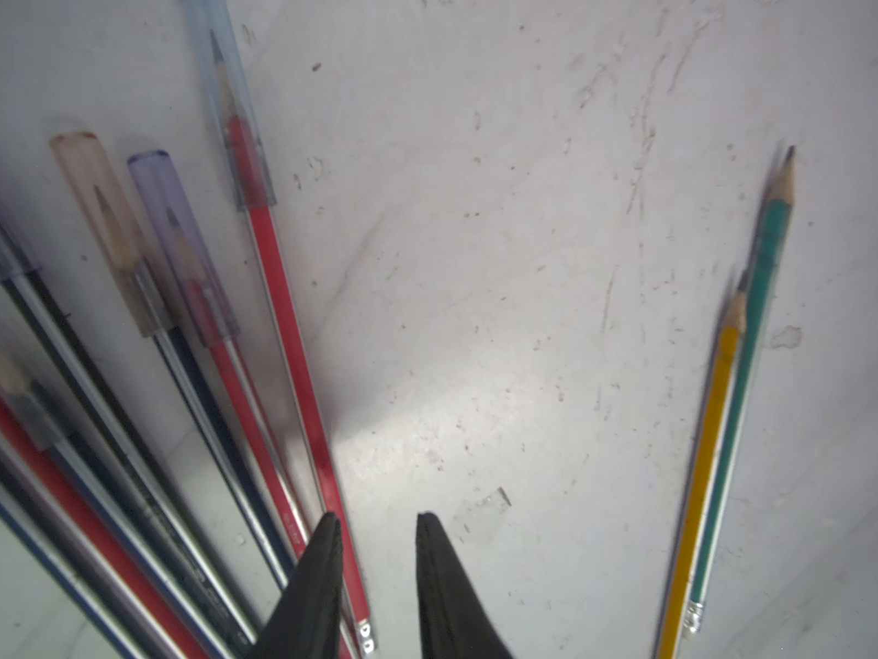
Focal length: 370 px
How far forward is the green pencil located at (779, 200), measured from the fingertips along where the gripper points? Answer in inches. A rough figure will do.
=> approx. 3 in
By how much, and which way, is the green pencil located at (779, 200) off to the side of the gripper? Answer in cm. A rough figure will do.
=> 13 cm right
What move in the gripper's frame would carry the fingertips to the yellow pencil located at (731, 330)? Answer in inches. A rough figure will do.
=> 5 in right, 1 in up, 2 in forward
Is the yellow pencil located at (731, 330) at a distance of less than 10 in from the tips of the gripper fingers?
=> yes
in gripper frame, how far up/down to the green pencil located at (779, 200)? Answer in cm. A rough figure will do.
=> 7 cm up
